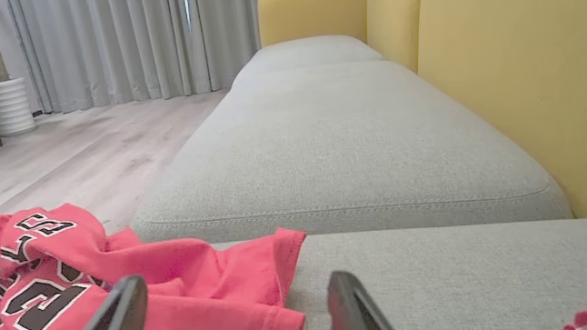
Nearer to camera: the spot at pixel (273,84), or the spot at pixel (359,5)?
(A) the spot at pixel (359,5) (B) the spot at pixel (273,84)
(B) the spot at pixel (273,84)
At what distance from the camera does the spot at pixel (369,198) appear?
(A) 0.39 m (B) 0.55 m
(B) 0.55 m
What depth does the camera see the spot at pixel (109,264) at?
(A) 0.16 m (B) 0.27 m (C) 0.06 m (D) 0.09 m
(B) 0.27 m
